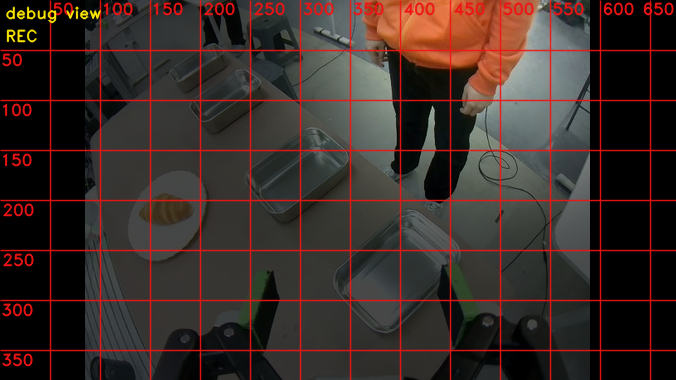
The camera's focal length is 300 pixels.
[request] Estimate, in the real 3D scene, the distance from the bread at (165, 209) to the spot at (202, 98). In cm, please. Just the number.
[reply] 33.2
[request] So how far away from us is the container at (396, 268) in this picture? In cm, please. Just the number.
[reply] 47.7
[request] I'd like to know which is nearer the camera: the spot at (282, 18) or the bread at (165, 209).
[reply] bread at (165, 209)
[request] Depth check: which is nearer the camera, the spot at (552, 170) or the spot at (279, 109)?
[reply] spot at (279, 109)
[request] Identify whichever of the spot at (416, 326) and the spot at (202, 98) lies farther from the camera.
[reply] spot at (202, 98)
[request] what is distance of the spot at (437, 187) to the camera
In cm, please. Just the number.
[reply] 133.3
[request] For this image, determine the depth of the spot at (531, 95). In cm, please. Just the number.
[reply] 179.6
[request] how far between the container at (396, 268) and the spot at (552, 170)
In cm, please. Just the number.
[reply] 157.3
